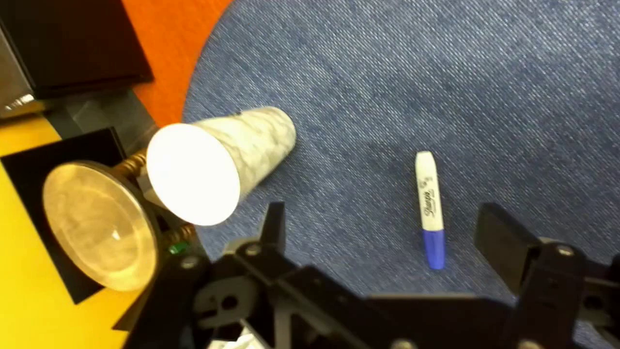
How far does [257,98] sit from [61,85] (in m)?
0.855

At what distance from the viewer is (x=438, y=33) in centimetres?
32.5

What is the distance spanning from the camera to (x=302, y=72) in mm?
386

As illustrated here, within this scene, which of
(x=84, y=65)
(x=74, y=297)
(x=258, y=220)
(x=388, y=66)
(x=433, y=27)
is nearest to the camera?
(x=433, y=27)

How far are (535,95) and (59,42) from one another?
3.834ft

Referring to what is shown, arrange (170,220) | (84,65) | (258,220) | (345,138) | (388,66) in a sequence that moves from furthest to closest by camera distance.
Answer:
(170,220) > (84,65) > (258,220) > (345,138) > (388,66)

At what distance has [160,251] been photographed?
859mm

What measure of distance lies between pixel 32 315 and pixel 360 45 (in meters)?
1.480

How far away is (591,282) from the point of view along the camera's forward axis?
11.1cm

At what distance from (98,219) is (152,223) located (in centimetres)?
13.5

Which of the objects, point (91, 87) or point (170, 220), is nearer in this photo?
point (91, 87)

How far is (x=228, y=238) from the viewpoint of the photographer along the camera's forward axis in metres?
0.512

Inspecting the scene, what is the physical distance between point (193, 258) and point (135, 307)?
5.274 feet

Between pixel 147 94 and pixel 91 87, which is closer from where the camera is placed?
pixel 91 87

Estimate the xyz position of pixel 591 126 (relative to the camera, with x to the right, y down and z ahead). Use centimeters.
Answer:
(24.3, -4.2, 30.9)

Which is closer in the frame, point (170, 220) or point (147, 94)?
point (147, 94)

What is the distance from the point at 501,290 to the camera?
39.3cm

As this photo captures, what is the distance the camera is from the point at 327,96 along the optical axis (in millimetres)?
385

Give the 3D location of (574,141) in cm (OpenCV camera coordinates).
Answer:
(23.4, -3.0, 31.8)

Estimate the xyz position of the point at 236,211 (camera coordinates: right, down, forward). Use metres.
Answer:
(-0.105, 0.050, 0.489)

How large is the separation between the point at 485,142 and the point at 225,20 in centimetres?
30.4

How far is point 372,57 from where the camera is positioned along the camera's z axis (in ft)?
1.159

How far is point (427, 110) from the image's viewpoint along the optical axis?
1.158 feet
